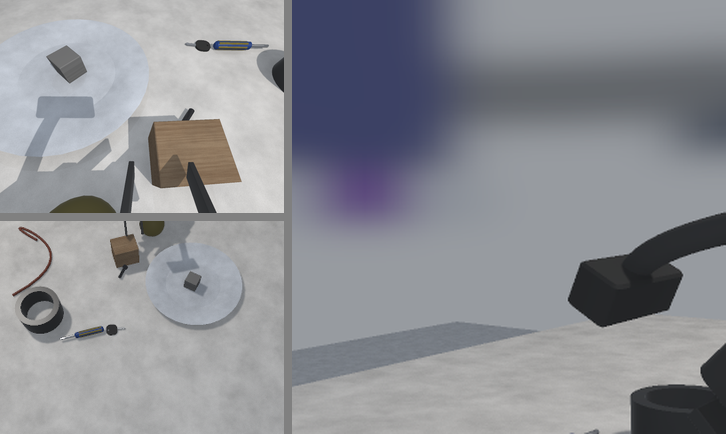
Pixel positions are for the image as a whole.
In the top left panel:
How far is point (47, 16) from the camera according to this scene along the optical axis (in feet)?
0.902

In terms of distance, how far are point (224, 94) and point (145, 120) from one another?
0.129m

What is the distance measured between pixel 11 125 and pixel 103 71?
0.130m

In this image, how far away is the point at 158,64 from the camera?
0.753 feet

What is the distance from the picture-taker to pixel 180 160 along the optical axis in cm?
10.6

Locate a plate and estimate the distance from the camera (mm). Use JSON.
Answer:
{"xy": [59, 104], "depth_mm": 181}

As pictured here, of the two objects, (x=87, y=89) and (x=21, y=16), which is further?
(x=21, y=16)

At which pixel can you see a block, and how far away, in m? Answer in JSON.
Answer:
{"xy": [190, 147], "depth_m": 0.111}

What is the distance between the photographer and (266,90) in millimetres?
214

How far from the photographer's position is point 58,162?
15.2cm

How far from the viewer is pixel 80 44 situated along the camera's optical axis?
0.236 m

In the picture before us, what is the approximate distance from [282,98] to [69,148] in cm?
30.7

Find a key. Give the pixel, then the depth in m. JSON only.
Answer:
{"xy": [200, 45], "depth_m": 0.251}

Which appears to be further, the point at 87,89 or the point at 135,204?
the point at 87,89

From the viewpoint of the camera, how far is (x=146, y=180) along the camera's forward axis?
148 mm

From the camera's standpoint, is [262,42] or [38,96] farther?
[262,42]

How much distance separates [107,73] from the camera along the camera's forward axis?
0.210 meters

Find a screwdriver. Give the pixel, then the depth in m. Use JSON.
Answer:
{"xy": [236, 45], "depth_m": 0.244}

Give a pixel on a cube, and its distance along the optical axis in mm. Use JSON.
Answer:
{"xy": [67, 63], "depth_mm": 175}

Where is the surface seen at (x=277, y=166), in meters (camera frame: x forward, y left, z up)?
(0.162, -0.161, -0.072)

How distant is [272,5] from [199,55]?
0.978 feet

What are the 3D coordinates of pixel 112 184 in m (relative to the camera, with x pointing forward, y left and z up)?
(0.145, 0.031, -0.083)
